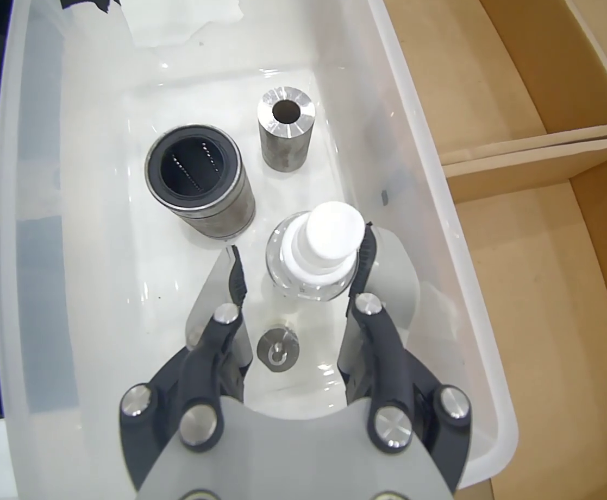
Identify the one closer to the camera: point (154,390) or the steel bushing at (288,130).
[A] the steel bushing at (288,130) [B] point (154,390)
[B] point (154,390)

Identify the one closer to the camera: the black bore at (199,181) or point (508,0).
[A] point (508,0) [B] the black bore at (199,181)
[B] the black bore at (199,181)

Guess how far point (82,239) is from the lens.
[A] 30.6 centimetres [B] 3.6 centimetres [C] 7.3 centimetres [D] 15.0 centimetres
[D] 15.0 centimetres

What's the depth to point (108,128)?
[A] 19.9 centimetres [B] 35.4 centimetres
[A] 19.9 centimetres

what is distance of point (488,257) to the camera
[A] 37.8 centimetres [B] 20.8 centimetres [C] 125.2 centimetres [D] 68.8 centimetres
[B] 20.8 centimetres

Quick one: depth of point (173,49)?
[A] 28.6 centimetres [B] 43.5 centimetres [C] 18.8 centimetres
[C] 18.8 centimetres

